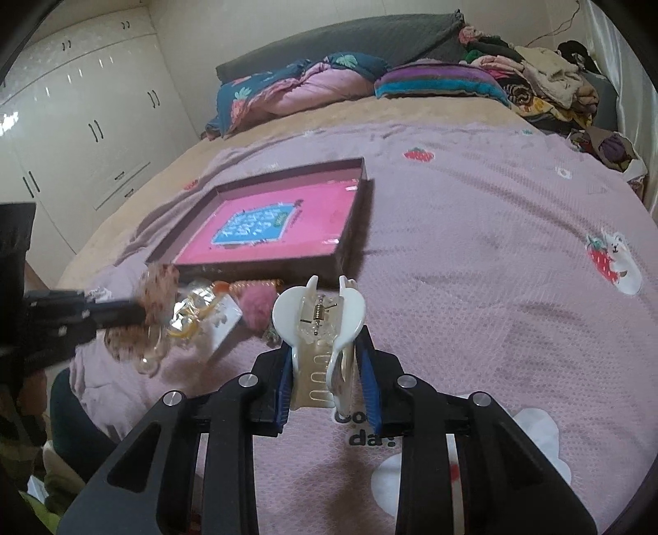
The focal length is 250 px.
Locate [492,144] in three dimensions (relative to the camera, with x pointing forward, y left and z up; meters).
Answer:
(0.376, -0.329, 0.250)

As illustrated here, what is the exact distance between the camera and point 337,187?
14.97 inches

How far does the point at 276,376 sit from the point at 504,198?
324mm

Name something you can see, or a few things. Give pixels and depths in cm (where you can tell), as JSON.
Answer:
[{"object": "bow", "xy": [154, 296], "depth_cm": 15.7}, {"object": "pink pompom", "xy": [257, 307], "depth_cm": 20.8}, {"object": "coiled hair tie", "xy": [255, 284]}, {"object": "box", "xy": [349, 222], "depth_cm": 24.9}, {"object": "earring card", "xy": [221, 324], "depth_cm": 21.7}]

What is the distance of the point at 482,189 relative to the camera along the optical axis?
0.278 metres

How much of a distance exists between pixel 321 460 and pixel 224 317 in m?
0.151

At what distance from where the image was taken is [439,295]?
0.193 metres

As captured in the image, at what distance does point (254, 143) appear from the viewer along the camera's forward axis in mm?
846

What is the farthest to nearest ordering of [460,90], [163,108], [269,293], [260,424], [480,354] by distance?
[163,108]
[460,90]
[269,293]
[480,354]
[260,424]

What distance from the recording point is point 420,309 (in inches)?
7.47

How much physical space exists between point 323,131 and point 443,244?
1.758 ft

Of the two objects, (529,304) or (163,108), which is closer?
(529,304)

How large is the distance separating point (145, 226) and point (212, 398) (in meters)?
0.595

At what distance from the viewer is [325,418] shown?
153 millimetres

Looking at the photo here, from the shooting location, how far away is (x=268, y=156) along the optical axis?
22.79 inches

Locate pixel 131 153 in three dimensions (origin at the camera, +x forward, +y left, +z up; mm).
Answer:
(1683, 1878, 1120)

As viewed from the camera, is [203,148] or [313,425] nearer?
[313,425]

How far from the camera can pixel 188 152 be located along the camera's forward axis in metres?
1.412
